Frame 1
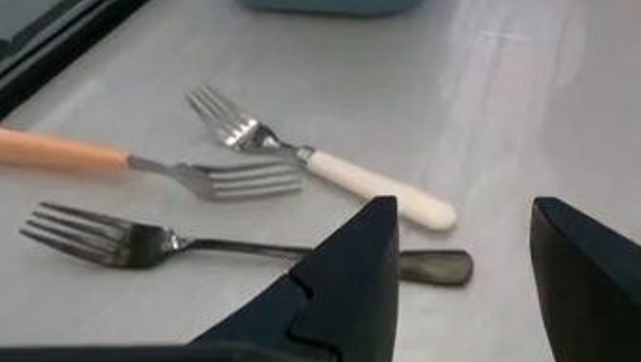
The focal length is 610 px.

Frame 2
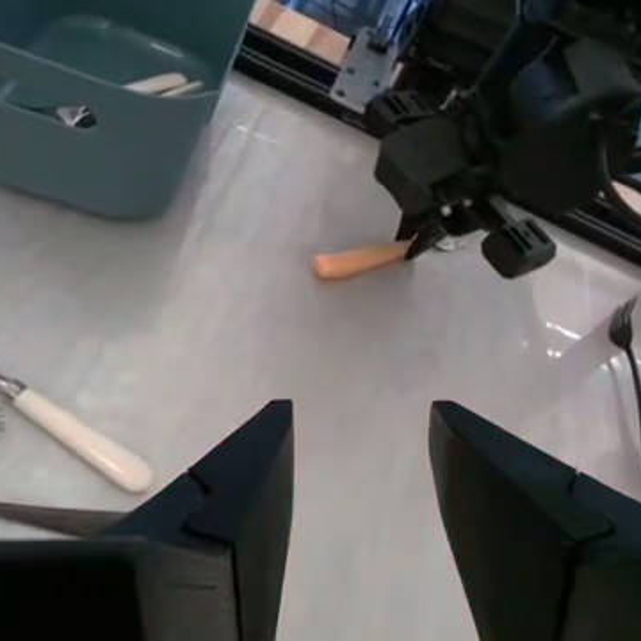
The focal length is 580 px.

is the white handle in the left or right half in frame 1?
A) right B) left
A
